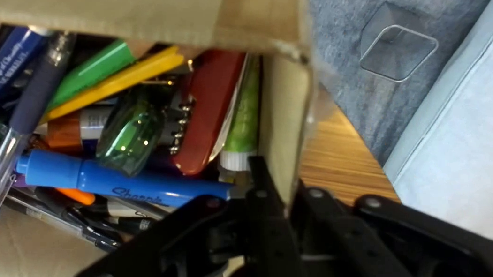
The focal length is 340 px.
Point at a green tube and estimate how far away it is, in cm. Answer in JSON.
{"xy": [239, 148], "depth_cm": 16.5}
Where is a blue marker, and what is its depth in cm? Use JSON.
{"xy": [53, 169], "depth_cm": 16.2}
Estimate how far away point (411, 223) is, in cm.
10.8
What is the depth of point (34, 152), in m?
0.163
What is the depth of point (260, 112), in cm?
16.1
